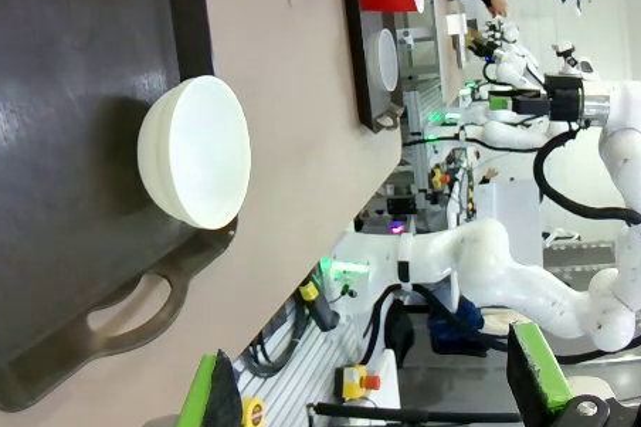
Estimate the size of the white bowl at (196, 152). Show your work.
Physical size ≈ 10.2 cm
Edge pixels: (193, 78), (193, 226)
Size in the image = 226 − 78 = 148 px
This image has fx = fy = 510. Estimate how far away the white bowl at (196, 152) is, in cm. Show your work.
Depth = focal length × physical size / size in the image = 510 × 10.2 / 148 = 35.1 cm
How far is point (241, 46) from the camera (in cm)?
54.5
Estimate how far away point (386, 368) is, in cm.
138.3
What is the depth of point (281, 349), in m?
0.89
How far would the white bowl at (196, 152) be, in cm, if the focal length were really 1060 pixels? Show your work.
Depth = focal length × physical size / size in the image = 1060 × 10.2 / 148 = 73.1 cm
